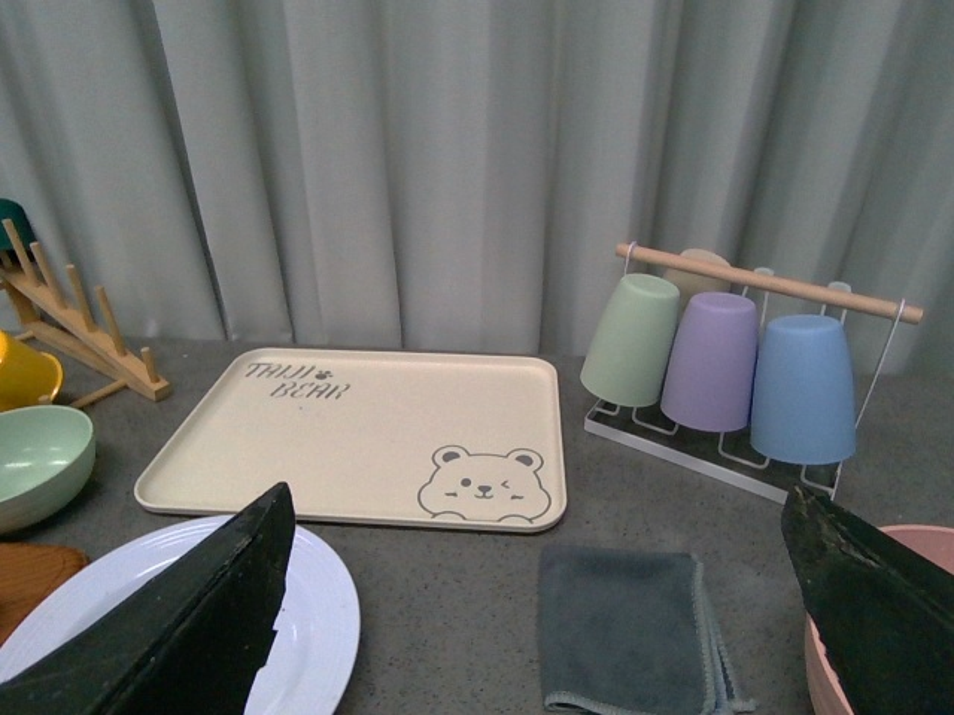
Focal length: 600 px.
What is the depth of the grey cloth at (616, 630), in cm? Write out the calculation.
Real span ≈ 12.1 cm
Endpoints: (538, 630), (717, 630)
Span in pixels = 717 - 538 = 179 px
Distance = focal length × real span / span in pixels = 600 × 12.1 / 179 = 40.6 cm
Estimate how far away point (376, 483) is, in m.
0.541
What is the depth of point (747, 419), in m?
0.516
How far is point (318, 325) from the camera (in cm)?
75.5
